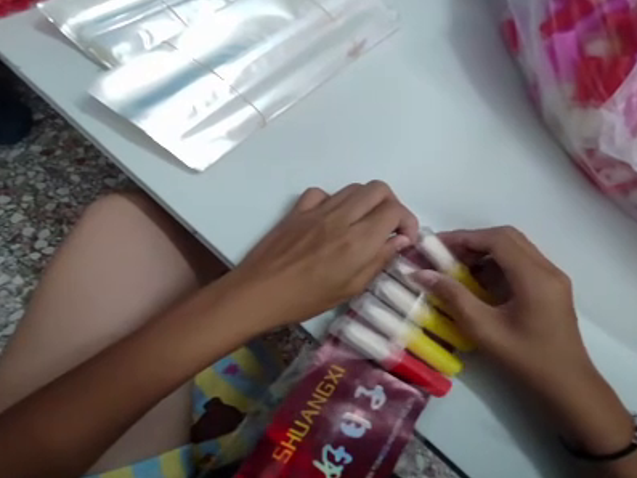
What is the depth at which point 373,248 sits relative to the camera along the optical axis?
0.29 meters

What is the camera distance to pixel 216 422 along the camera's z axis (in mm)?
377

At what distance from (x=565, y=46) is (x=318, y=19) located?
17.6 cm

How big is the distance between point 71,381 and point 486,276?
249 mm

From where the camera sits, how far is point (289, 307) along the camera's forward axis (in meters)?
0.28

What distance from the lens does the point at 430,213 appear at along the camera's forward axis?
35.9 cm

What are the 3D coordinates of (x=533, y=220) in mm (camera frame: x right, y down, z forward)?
(156, -19, 363)

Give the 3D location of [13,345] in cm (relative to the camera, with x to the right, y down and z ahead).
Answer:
(-19.3, 8.6, 34.3)

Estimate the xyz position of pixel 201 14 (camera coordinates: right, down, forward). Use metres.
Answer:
(-0.082, -0.207, 0.323)

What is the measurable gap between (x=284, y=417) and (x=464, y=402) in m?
0.11

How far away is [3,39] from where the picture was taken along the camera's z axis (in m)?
0.33

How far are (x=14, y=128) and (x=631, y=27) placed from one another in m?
1.00

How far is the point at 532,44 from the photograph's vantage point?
337 mm

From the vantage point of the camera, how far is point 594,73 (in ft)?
1.01

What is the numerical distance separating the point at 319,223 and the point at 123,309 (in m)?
0.15

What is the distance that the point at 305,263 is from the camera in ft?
0.92

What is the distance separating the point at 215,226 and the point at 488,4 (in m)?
0.35

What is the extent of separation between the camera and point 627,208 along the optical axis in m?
0.36
